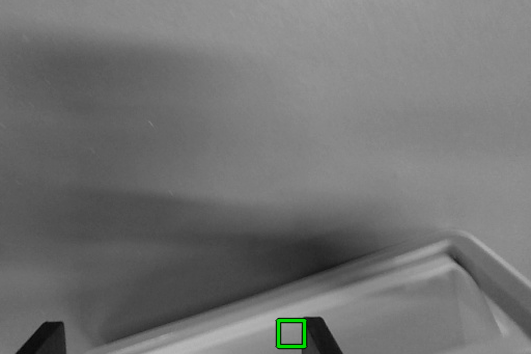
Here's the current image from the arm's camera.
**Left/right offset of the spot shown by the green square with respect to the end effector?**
For the spot shown by the green square: 6.2 centimeters right.

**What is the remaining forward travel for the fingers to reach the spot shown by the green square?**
Approximately 9.3 centimeters.

